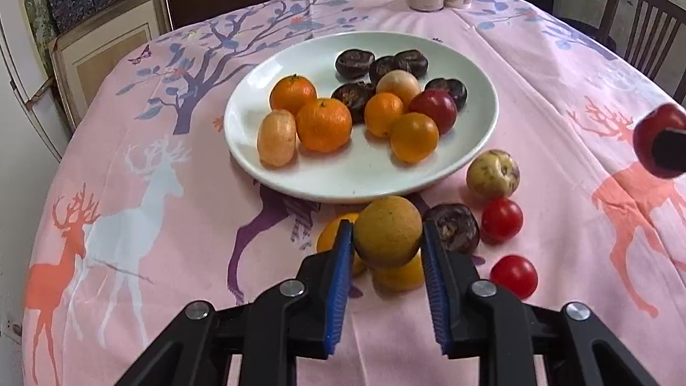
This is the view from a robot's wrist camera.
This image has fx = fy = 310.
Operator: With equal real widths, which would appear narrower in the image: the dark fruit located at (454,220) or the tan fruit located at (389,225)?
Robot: The dark fruit
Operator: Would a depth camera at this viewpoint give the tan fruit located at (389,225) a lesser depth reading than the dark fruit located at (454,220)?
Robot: Yes
